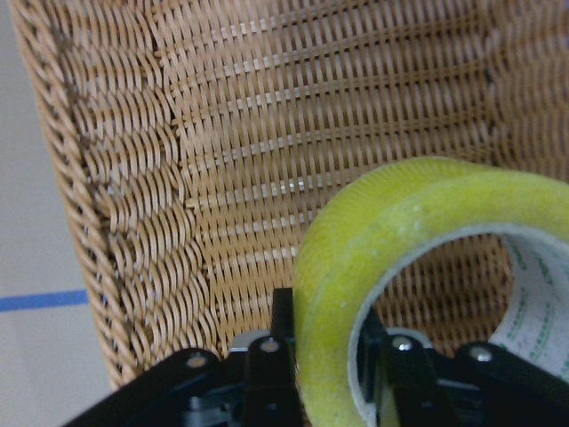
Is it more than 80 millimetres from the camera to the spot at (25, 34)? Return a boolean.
True
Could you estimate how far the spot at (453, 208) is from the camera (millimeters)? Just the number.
111
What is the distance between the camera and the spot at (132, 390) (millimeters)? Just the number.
93
